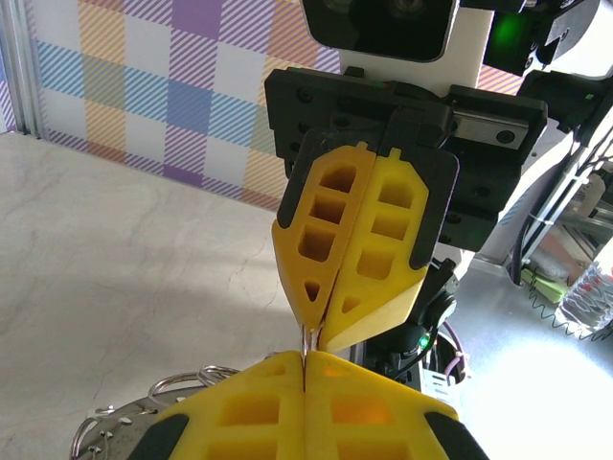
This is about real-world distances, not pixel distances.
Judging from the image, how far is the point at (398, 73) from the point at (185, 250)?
About 47.8 cm.
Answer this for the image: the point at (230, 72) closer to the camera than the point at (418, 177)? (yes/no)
No.
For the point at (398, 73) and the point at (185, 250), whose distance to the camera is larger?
The point at (185, 250).
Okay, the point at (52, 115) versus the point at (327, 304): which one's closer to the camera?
The point at (327, 304).
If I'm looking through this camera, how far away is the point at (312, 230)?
About 12.0 cm.
